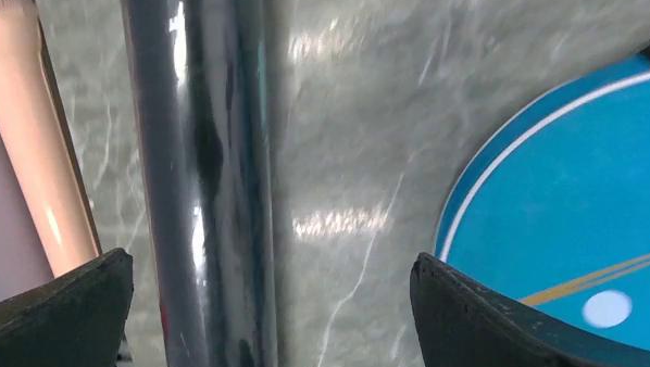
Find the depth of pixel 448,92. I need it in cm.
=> 25.6 cm.
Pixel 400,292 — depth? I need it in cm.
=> 29.1 cm.
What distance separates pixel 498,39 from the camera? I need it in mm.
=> 246 mm.
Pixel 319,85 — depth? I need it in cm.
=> 26.1 cm.
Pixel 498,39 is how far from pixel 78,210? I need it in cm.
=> 27.0 cm.
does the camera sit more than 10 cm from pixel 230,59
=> Yes.
